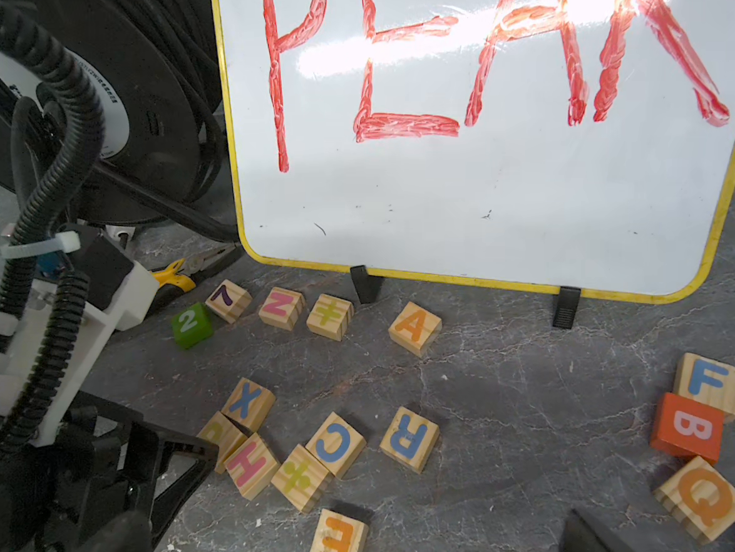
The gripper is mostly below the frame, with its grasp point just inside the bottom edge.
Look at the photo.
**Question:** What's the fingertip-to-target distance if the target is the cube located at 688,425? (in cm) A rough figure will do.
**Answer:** 25cm

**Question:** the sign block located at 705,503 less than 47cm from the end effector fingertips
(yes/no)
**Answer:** Yes

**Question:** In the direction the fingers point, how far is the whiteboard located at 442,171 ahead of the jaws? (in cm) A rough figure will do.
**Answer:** 26cm

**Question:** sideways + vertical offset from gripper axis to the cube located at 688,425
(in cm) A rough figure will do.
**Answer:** 19cm right, 8cm down

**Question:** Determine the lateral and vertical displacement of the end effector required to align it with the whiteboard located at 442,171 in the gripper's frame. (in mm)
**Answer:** 62mm right, 31mm up

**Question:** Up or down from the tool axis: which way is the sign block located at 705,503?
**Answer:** Down

